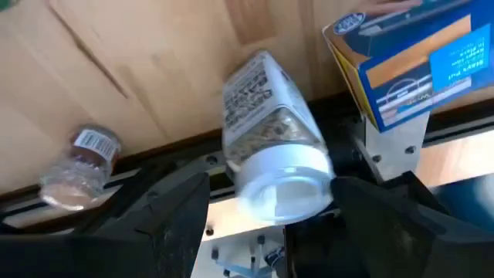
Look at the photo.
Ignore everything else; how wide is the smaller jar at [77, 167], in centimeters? about 3.5 centimeters
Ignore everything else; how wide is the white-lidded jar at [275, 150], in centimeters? about 5.0 centimeters
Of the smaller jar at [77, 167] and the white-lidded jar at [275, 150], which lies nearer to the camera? the white-lidded jar
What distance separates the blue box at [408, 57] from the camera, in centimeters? about 12.6 centimeters
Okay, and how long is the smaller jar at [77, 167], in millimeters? about 68 millimeters
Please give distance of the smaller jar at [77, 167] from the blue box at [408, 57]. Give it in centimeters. about 21.9 centimeters
